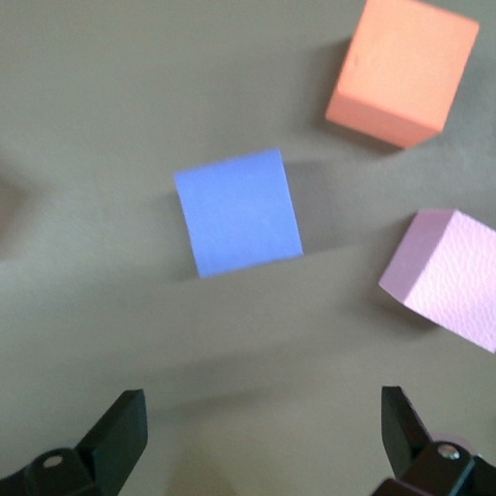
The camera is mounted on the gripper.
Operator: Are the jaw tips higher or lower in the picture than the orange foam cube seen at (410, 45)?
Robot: lower
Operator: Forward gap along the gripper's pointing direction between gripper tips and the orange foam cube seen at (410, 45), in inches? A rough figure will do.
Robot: 3
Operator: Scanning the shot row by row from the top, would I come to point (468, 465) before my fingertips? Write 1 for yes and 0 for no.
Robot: 0
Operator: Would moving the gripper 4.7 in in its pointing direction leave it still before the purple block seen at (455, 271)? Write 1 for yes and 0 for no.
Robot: 0
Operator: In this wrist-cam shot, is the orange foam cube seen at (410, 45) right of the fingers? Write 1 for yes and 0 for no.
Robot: 1
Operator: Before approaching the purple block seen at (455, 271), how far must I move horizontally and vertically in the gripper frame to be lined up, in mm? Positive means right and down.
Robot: [+103, -41]
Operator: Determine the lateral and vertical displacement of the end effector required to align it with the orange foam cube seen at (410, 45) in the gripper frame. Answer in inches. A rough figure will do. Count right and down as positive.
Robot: [+3, -6]
